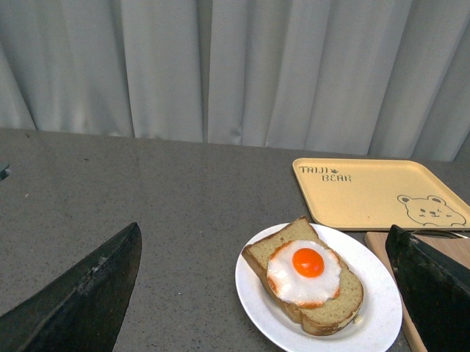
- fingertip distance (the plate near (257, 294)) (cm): 27.8
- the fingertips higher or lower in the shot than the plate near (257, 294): higher
